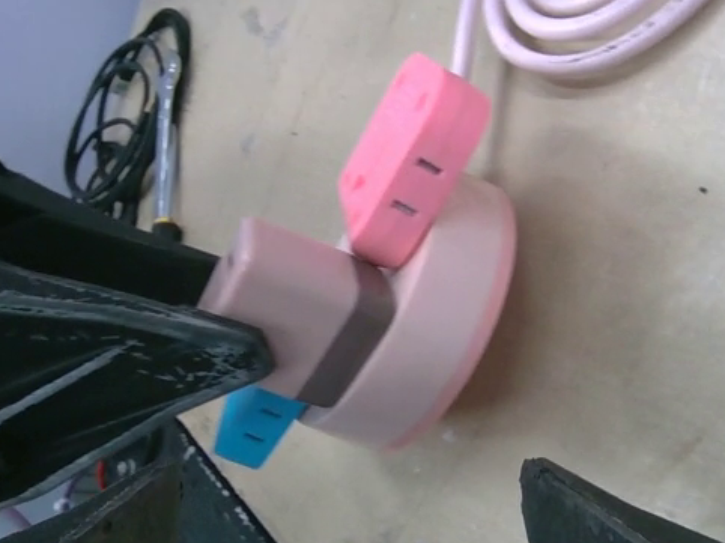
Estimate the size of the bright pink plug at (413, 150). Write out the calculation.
True span ~ 5.2 cm
Edges: (355, 252), (456, 76)
Span in the image = sqrt((456 - 355)**2 + (252 - 76)**2) = 203 px
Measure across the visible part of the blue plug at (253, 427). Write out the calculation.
True span ~ 2.1 cm
Edges: (221, 416), (281, 437)
Span in the image = sqrt((281 - 221)**2 + (437 - 416)**2) = 64 px
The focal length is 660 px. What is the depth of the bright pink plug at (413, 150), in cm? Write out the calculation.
Distance = focal length * true span / span in the image = 660 * 5.2 / 203 = 16.9 cm
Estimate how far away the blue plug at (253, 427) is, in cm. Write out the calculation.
Distance = focal length * true span / span in the image = 660 * 2.1 / 64 = 21.7 cm
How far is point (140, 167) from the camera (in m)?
0.529
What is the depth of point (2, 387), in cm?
15.4
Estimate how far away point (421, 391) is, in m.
0.186
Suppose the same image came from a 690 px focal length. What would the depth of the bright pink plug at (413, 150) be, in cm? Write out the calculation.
Distance = focal length * true span / span in the image = 690 * 5.2 / 203 = 17.7 cm
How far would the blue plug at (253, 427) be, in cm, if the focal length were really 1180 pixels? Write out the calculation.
Distance = focal length * true span / span in the image = 1180 * 2.1 / 64 = 38.7 cm
